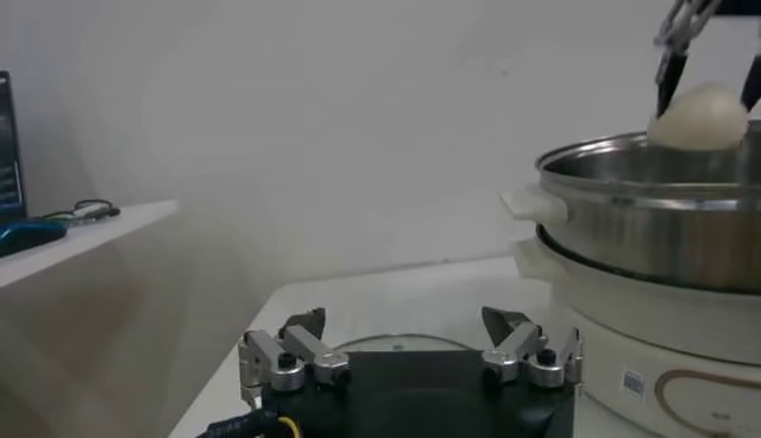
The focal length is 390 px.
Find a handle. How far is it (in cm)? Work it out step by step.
Position in the image: (535, 206)
Endpoints: (505, 204), (565, 204)
Apparent size = 565 - 505 = 60 px
Real size ≈ 5.1 cm
Distance from the camera = focal length * real size / apparent size = 390 * 5.1 / 60 = 33.1 cm
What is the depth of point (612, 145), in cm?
44.8
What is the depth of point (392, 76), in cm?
66.4
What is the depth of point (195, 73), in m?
0.683
